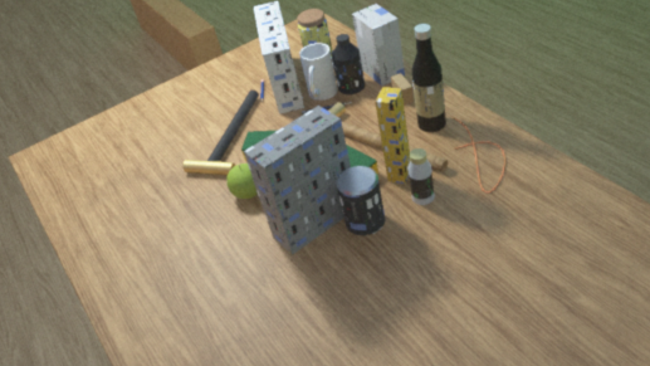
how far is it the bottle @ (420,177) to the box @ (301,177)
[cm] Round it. 22 centimeters
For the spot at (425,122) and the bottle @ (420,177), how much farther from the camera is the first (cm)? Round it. 18 centimeters
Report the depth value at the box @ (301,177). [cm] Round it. 115 centimeters
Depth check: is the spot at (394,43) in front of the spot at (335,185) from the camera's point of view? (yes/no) no
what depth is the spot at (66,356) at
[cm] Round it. 229 centimeters
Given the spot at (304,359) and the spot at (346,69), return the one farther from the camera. the spot at (346,69)
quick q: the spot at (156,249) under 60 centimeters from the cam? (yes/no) no
